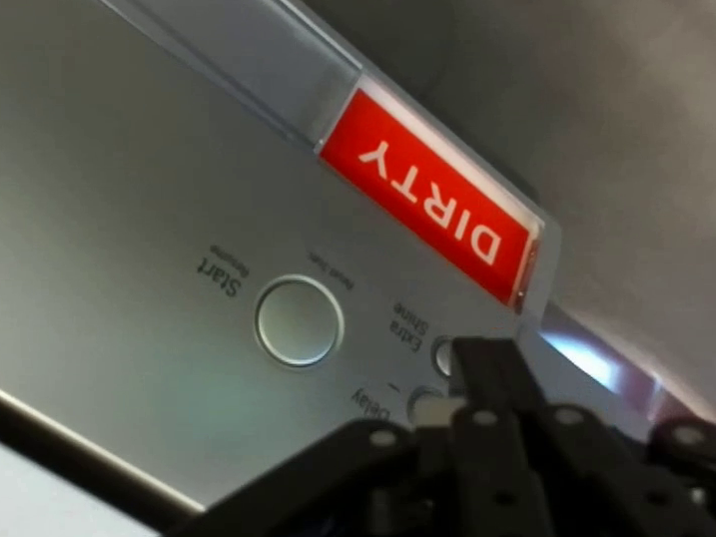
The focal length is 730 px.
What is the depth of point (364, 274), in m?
0.188
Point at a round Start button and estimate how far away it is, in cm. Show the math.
Location: (299, 320)
Edges: (268, 288), (328, 355)
Size in the image = sqrt((328 - 268)^2 + (355 - 288)^2) = 90 px
Actual size: about 2.1 cm
Depth = focal length * actual size / size in the image = 730 * 2.1 / 90 = 17.0 cm
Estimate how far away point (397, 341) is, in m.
0.187
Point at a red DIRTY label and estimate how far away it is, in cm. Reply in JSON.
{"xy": [427, 193], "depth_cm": 22.3}
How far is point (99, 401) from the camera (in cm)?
15.1
